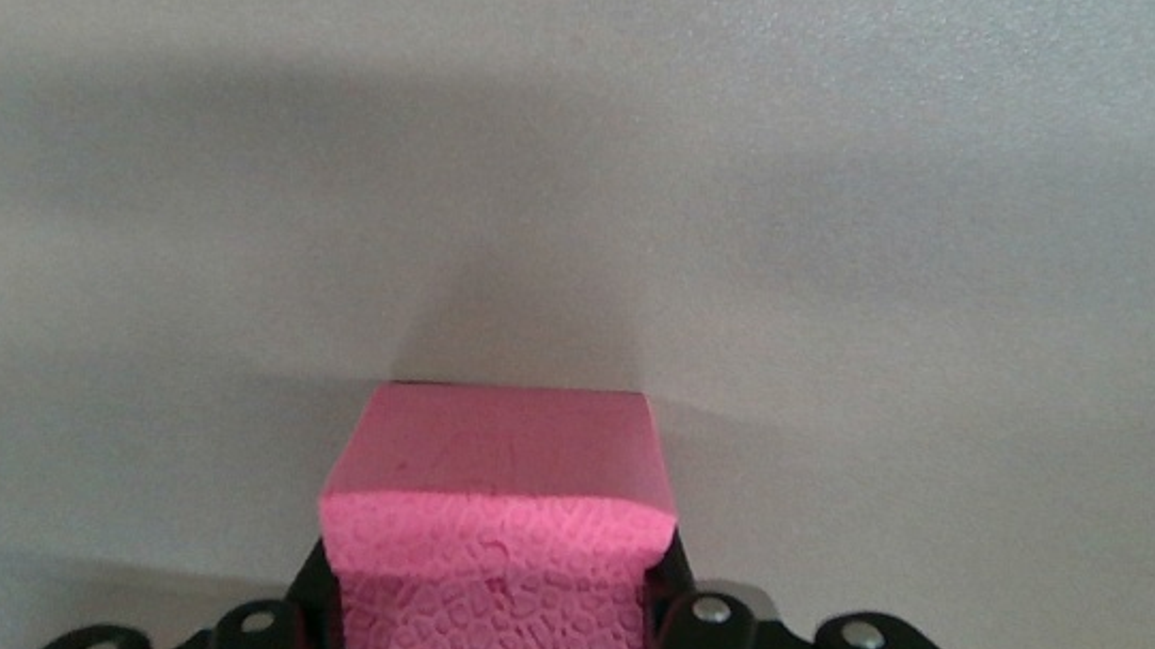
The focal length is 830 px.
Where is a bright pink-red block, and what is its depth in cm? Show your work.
Location: (498, 521)
Opposite edges: (334, 565), (652, 565)
Size in pixels = 652 - 334 = 318 px
Actual size ≈ 5.1 cm
Depth = focal length · actual size / size in pixels = 830 · 5.1 / 318 = 13.3 cm
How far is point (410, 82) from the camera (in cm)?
17.0
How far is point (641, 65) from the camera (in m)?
0.17
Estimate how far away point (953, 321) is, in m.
0.17
